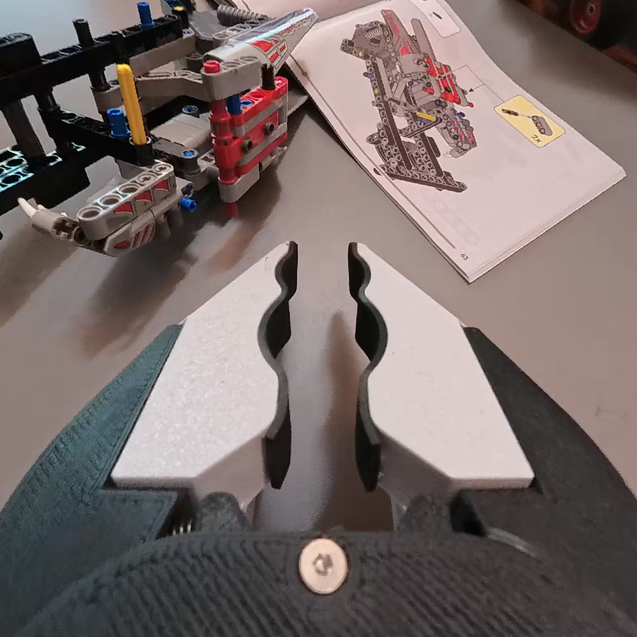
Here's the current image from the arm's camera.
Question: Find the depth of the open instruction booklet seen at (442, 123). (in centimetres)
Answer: Approximately 22.5 centimetres

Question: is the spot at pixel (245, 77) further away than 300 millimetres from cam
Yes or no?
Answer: No

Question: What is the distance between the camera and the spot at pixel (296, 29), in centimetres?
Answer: Approximately 17.8 centimetres

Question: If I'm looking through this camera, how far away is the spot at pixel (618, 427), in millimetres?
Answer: Approximately 168 millimetres

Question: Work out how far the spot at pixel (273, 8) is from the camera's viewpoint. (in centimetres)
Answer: Approximately 23.2 centimetres

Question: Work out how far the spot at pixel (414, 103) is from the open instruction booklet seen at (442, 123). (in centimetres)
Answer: Approximately 2.0 centimetres

